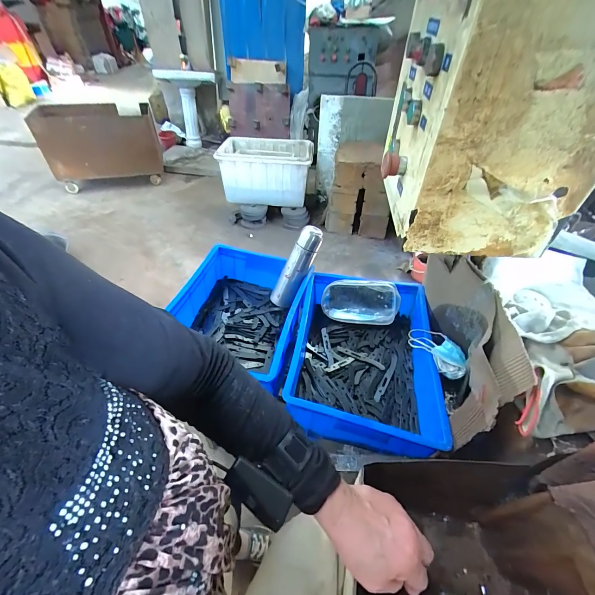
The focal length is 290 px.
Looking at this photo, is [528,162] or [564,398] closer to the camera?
[528,162]

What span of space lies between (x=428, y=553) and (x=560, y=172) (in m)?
0.46

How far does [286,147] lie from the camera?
2255 millimetres

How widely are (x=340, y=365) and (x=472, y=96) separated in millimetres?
551

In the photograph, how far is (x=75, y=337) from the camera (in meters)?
0.19

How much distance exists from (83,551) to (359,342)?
0.68 m

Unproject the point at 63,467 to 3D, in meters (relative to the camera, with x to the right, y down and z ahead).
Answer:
(-0.120, 0.087, 0.150)

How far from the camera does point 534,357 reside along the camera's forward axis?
0.43 meters

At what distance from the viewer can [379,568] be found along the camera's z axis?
11.55 inches

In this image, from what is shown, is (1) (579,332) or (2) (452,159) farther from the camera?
(1) (579,332)

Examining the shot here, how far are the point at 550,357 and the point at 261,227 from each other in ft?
6.83

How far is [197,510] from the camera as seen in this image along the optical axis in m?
0.20

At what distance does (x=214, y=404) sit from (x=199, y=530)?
0.391 ft

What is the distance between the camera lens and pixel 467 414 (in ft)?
1.57

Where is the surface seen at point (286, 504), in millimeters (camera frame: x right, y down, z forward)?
(-11, 203, 289)

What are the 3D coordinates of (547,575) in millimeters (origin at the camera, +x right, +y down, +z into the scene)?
(310, 345, 366)

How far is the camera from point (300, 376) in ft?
2.27

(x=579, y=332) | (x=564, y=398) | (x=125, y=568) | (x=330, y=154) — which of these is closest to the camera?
(x=125, y=568)

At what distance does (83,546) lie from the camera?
0.485 ft

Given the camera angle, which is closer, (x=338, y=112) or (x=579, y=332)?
(x=579, y=332)

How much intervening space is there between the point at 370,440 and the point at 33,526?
51.0cm

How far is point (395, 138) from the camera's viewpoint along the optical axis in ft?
1.63

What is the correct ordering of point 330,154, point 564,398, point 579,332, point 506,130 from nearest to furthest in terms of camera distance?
point 506,130 → point 564,398 → point 579,332 → point 330,154
